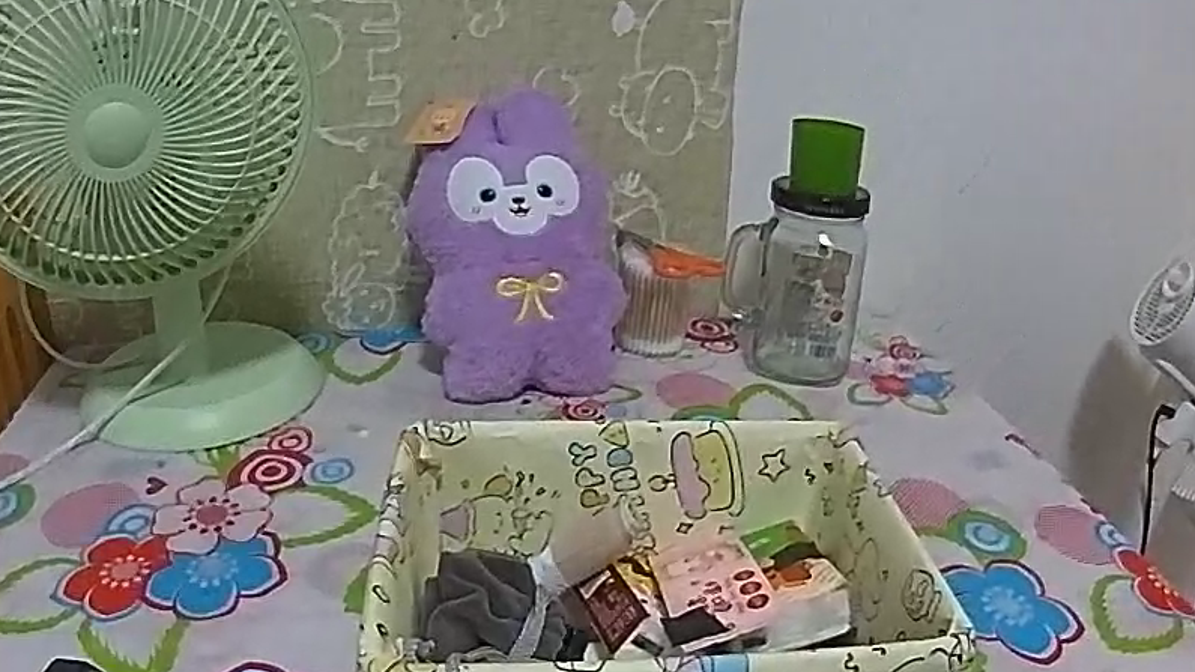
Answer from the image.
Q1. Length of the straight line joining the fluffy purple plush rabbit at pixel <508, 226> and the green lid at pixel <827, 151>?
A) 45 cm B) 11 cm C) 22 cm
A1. C

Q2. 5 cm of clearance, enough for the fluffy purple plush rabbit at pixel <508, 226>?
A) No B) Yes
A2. A

